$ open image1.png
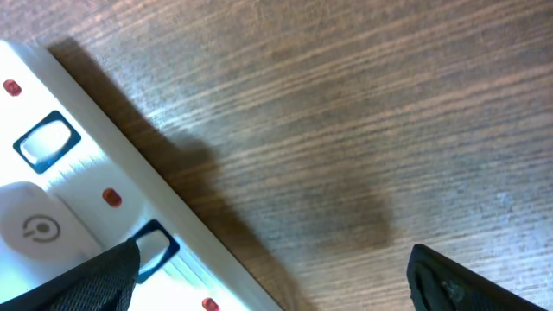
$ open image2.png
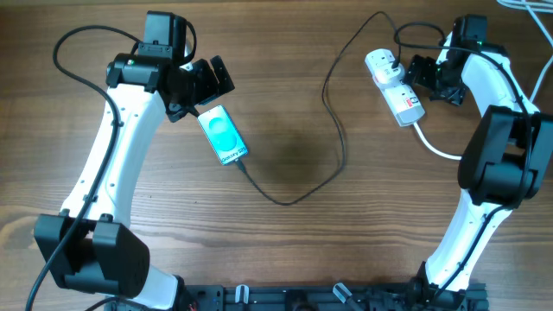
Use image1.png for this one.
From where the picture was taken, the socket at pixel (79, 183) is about 10.1 centimeters away.
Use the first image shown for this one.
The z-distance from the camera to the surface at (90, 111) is 11.2 centimeters.
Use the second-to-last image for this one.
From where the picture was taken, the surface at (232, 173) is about 11.3 centimeters away.
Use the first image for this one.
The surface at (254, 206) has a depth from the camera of 11.4 centimeters.
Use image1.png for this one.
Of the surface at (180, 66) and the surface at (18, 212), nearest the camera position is the surface at (18, 212).
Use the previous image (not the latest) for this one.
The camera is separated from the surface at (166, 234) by 10.3 centimeters.
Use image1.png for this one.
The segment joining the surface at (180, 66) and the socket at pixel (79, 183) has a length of 5.7 centimeters.
